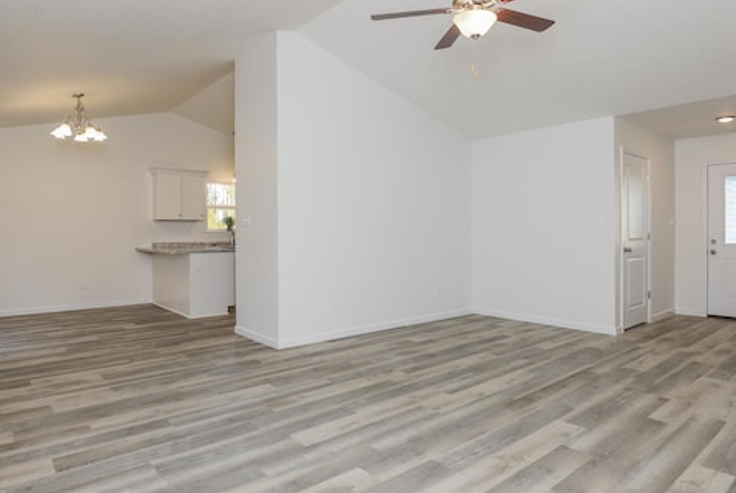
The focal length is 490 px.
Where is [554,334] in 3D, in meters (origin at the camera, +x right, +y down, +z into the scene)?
(2.06, 0.97, 5.55)

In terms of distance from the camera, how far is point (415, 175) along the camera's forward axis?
615cm

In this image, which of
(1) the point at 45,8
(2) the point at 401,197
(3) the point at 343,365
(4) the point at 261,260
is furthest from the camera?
(2) the point at 401,197

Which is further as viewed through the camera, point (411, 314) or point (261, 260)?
point (411, 314)

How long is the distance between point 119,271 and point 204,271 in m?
1.96

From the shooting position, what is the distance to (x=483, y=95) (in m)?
5.49

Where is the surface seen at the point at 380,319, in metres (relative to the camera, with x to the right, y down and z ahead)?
(0.14, 0.84, 5.77)

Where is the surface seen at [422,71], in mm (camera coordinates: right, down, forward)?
(568, -1849, 5227)

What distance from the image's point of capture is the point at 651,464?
2.53 m

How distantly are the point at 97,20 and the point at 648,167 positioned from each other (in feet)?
20.5

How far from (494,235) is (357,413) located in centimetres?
414

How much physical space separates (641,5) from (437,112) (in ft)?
9.20

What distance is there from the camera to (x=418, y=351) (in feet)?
15.7

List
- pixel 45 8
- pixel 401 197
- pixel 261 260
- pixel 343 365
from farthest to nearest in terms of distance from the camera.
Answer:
pixel 401 197
pixel 261 260
pixel 343 365
pixel 45 8

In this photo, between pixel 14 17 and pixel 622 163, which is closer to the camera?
pixel 14 17

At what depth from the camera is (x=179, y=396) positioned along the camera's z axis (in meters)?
3.49

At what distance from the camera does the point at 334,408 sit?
3256 millimetres

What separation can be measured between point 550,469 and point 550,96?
4.01 metres

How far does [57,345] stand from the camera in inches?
199

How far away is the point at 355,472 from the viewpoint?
2.41 metres

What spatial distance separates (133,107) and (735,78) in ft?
23.4

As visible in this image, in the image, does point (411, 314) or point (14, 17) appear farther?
point (411, 314)

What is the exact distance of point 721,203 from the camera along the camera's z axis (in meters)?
6.68
